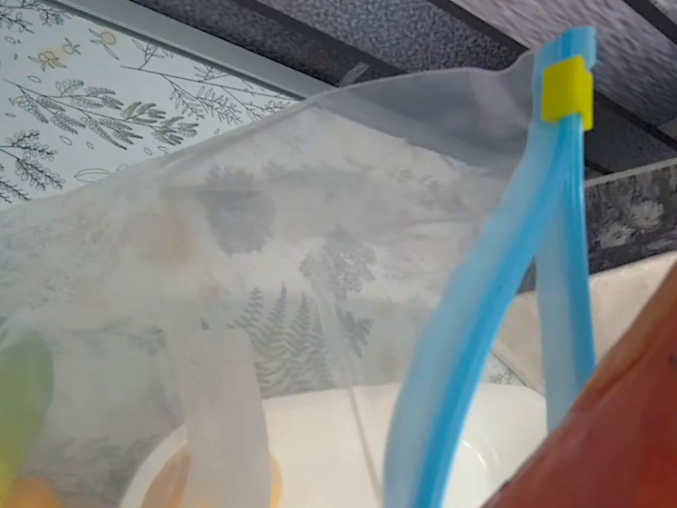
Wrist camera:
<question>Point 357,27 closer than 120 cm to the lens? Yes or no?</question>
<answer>Yes.</answer>
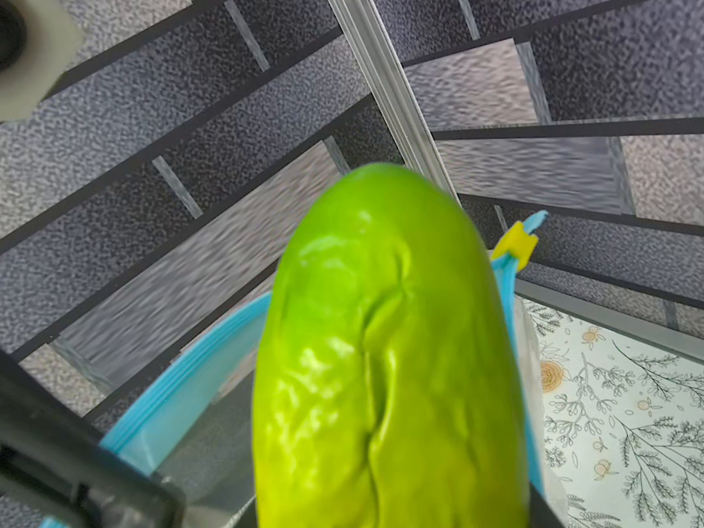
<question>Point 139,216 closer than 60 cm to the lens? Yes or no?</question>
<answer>Yes.</answer>
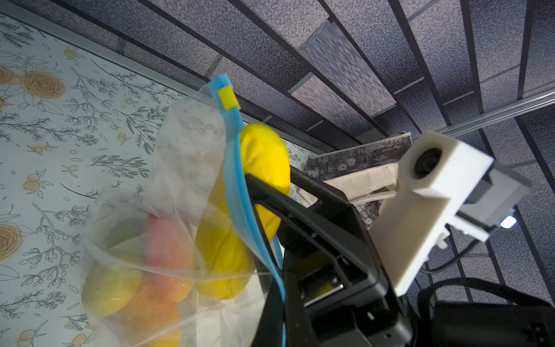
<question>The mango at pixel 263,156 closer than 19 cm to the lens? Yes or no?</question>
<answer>Yes.</answer>
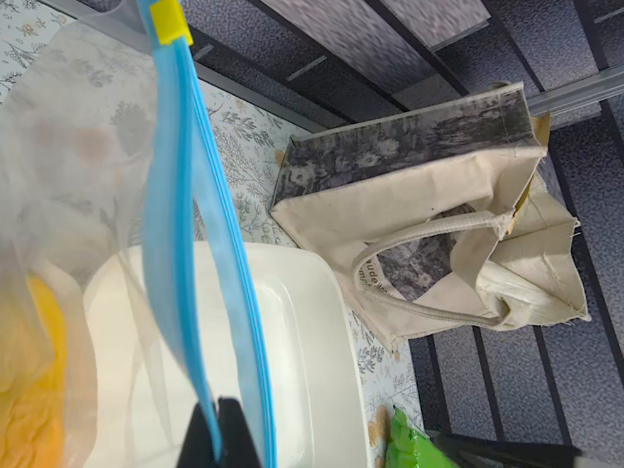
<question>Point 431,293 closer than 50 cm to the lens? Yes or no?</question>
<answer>No.</answer>
